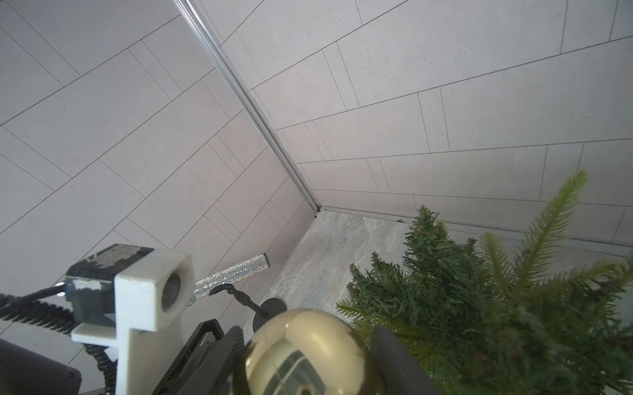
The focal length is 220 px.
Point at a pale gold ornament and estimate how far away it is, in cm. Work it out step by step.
Pixel: (318, 345)
Edges: (246, 351), (367, 351)
Span in pixels = 367 − 246 = 121 px
Physical span ≈ 4.6 cm
Distance from the camera = focal length × physical span ÷ span in pixels = 220 × 4.6 ÷ 121 = 8.4 cm
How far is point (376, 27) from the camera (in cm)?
36.8
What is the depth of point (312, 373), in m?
0.08
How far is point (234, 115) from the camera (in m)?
0.67
